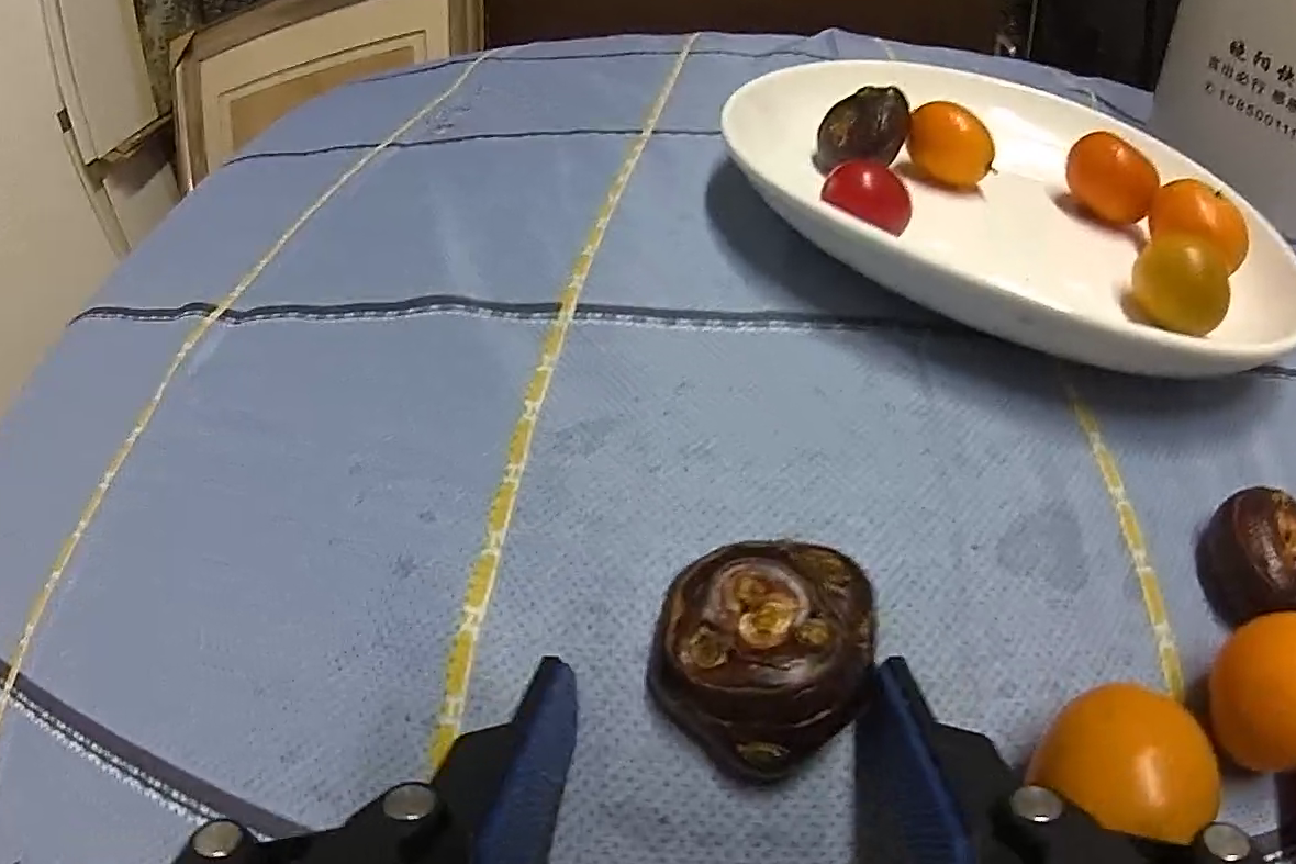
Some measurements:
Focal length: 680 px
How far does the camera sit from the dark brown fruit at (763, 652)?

It's about 4.3 inches away.

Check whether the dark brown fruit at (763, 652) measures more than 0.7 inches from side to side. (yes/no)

Yes

